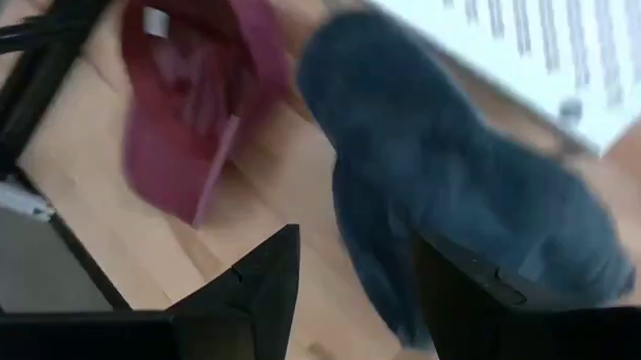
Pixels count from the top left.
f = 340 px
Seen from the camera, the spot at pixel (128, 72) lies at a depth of thirty-eight centimetres.
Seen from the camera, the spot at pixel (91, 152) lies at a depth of forty-five centimetres.
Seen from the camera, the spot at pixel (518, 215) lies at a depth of fifteen centimetres.
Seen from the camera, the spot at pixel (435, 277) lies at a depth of eight centimetres.
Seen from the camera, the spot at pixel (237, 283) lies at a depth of seven centimetres.
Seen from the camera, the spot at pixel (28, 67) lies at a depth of forty-seven centimetres.
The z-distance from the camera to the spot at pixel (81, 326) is three centimetres.
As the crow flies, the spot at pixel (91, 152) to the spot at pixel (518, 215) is fifty centimetres.
